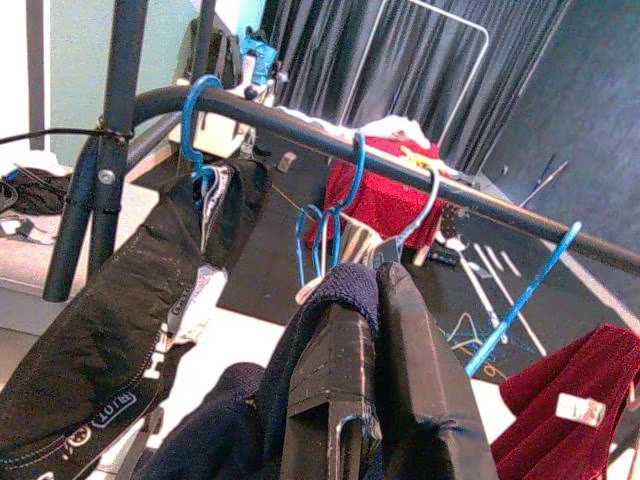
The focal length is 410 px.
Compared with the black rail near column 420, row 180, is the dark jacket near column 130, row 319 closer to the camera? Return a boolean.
true
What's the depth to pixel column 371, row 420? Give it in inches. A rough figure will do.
2in.
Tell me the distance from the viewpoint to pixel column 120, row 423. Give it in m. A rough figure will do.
Depth: 0.28m.
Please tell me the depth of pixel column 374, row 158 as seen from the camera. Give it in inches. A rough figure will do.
Around 14in.
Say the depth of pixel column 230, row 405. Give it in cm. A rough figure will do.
The depth is 11cm.
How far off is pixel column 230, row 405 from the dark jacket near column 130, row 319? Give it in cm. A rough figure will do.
Roughly 20cm in a straight line.
